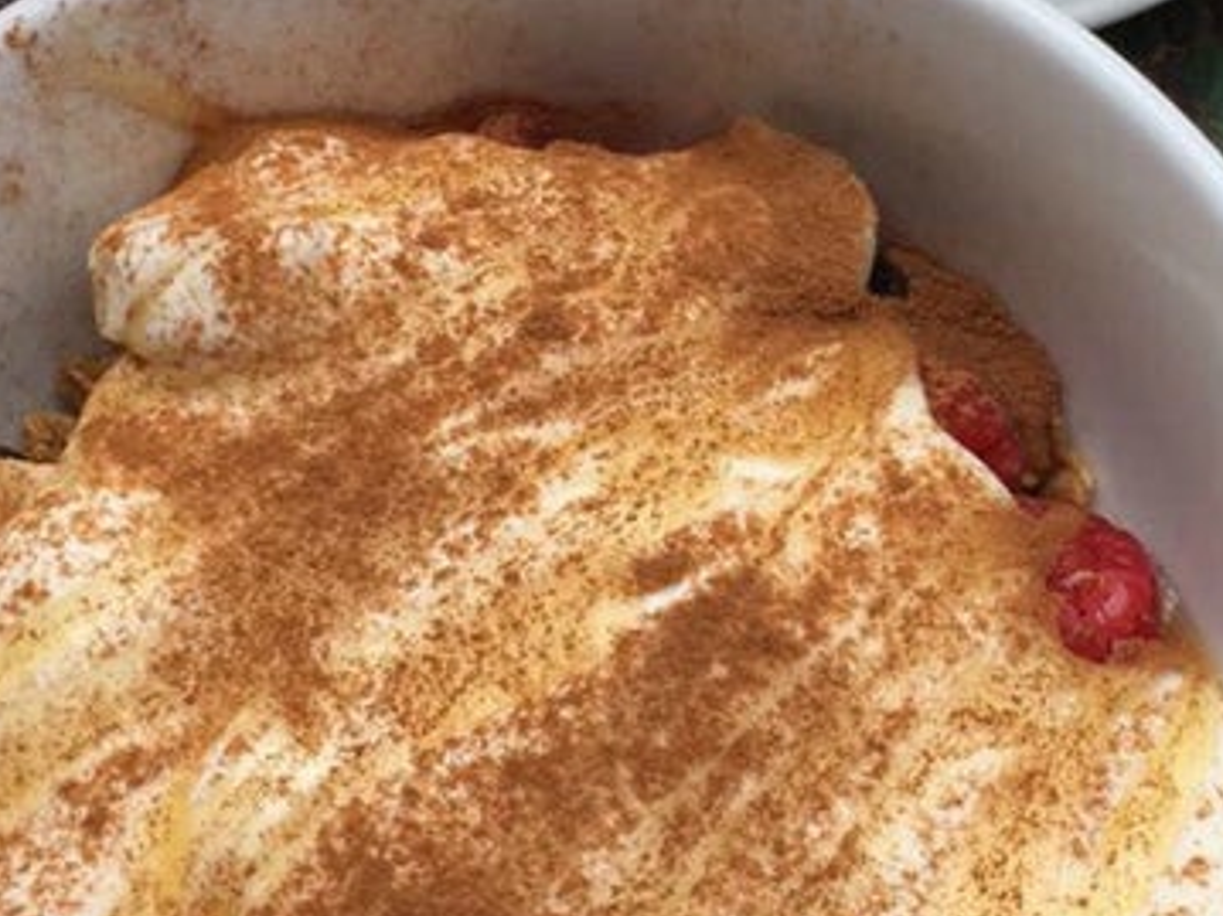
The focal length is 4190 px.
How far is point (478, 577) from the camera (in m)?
0.432
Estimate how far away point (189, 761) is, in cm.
42.7
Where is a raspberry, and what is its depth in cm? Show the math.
Pixel: (1105, 590)
Opposite edges: (1095, 515), (1108, 658)
Size in pixels = √((1108 − 1095)² + (658 − 515)²) = 144 px
Real size ≈ 1.5 cm
Depth = focal length × real size ÷ size in pixels = 4190 × 1.5 ÷ 144 = 43.6 cm
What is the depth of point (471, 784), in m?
0.425
